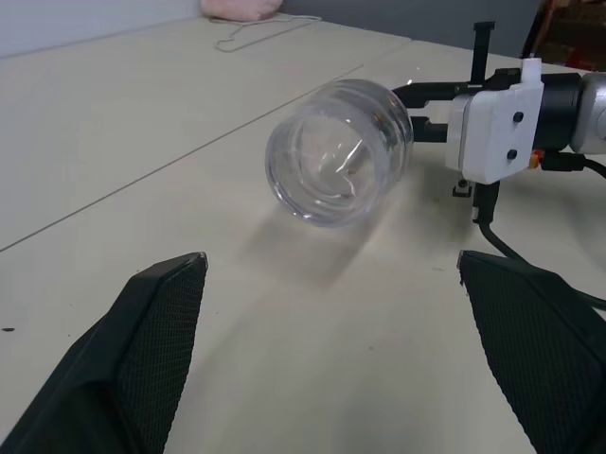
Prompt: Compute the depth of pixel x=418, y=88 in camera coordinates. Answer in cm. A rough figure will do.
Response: 26 centimetres

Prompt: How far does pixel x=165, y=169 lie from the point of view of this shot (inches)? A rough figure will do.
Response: 12 inches

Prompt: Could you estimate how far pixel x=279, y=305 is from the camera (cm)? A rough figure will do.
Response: 20 centimetres

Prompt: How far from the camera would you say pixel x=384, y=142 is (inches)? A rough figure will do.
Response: 8 inches

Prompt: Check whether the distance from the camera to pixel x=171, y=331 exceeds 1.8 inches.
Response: Yes

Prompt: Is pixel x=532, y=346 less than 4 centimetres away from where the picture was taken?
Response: No

